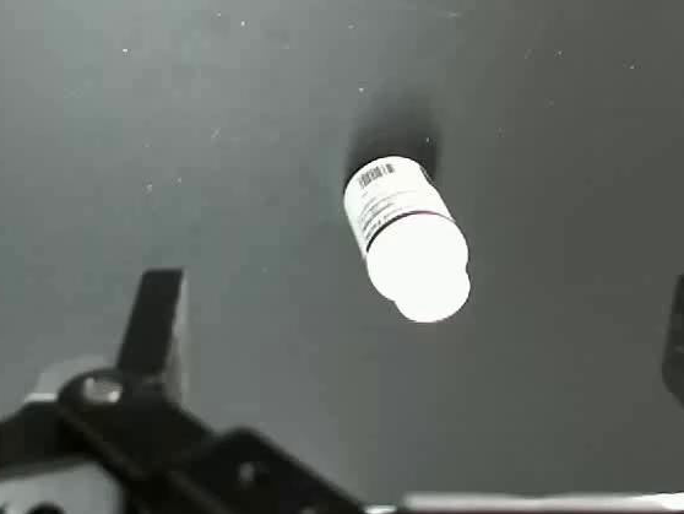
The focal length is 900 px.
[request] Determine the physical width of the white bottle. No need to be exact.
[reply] Somewhere near 53 mm.
